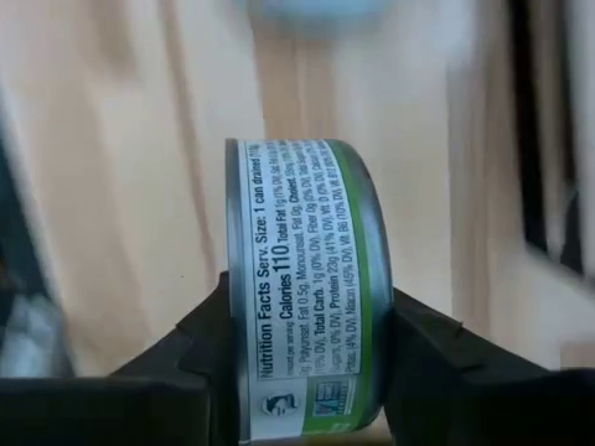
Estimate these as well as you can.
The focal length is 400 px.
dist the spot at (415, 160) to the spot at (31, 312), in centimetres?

23.1 centimetres.

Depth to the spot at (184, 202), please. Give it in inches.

8.0 inches.

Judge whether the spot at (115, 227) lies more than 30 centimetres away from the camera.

No.

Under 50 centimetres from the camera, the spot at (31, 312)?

Yes.

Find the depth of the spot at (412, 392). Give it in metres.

0.074 metres.

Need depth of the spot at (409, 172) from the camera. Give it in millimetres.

196 millimetres.

